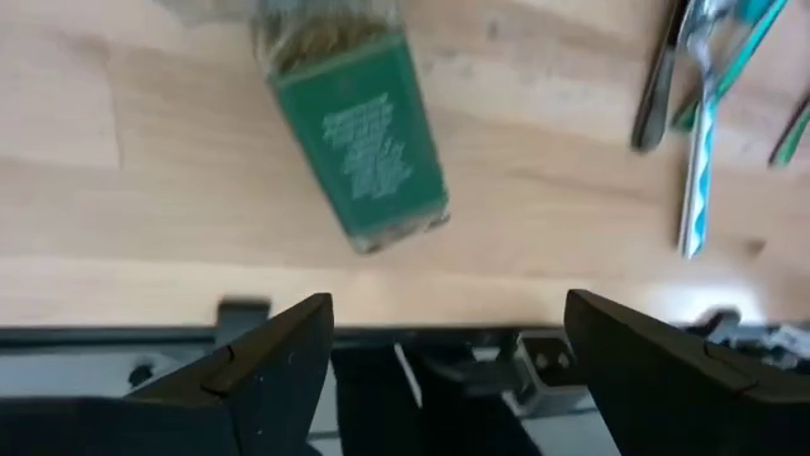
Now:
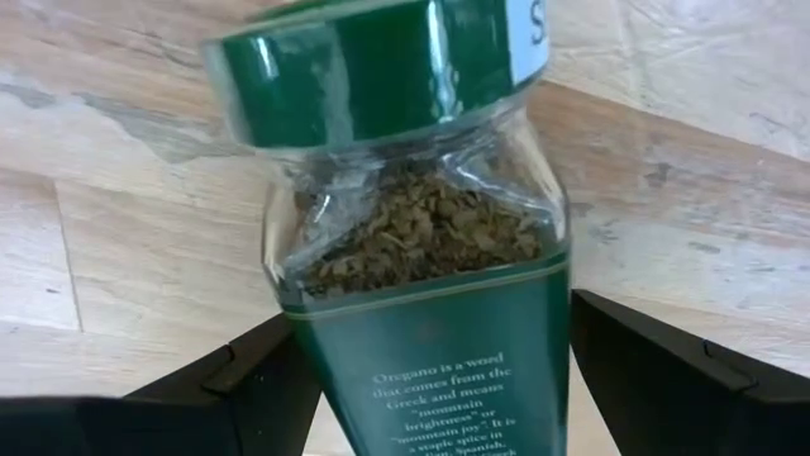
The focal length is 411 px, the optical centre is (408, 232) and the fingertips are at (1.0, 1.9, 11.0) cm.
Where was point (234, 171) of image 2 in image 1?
[231, 33]
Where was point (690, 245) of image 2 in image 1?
[516, 78]
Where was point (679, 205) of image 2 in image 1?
[507, 50]
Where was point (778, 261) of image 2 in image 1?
[569, 89]
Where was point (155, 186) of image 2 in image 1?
[178, 46]
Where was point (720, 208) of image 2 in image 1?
[531, 52]
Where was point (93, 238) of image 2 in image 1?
[132, 89]
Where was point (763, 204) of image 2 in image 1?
[554, 48]
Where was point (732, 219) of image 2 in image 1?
[538, 59]
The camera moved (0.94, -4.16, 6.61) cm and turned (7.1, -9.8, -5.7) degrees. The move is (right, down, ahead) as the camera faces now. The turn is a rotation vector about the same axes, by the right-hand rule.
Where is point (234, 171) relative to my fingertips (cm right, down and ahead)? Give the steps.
In image 1: (231, 33)
Lens distortion: small
Corrected for the turn = (231, 33) rotated by (-7.1, 9.8, 5.7) degrees = (332, 89)
Shift in x = 332 − 234 = 98 px
Pixels from centre = 332 − 408 = -76 px
Depth = (focal length × move right − pixels from centre × move ahead) ÷ shift = (411 × 0.94 − (-76) × 6.61) ÷ 98 = (386.34 − (-502.36)) ÷ 98 = 888.7 ÷ 98 = 9.1 cm
Right of the camera = (x − centre x) × depth ÷ focal length = (234 − 408) × 9.1 ÷ 411 = -3.9 cm
Down from the camera = (y − centre y) × depth ÷ focal length = (171 − 232) × 9.1 ÷ 411 = -1.4 cm
Offset = (right, down, depth) − fingertips = (-3.9, -1.4, 9.1) − (1.0, 1.9, 11.0) = (-4.9, -3.3, -1.9) cm
Between the fingers? no
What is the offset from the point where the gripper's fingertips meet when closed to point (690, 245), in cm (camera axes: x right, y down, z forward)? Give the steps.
In image 1: (516, 78)
Lens distortion: small
Corrected for the turn = (516, 78) rotated by (-7.1, 9.8, 5.7) degrees = (603, 141)
Shift in y = 141 − 245 = -104 px
Pixels from centre = 141 − 232 = -91 px
Depth = (focal length × move down − pixels from centre × move ahead) ÷ shift = (411 × (-4.16) − (-91) × 6.61) ÷ (-104) = (-1709.76 − (-601.51)) ÷ (-104) = -1108.25 ÷ (-104) = 10.7 cm
Right of the camera = (x − centre x) × depth ÷ focal length = (690 − 408) × 10.7 ÷ 411 = 7.3 cm
Down from the camera = (y − centre y) × depth ÷ focal length = (245 − 232) × 10.7 ÷ 411 = 0.3 cm
Offset = (right, down, depth) − fingertips = (7.3, 0.3, 10.7) − (1.0, 1.9, 11.0) = (6.3, -1.6, -0.3) cm
Between the fingers? no
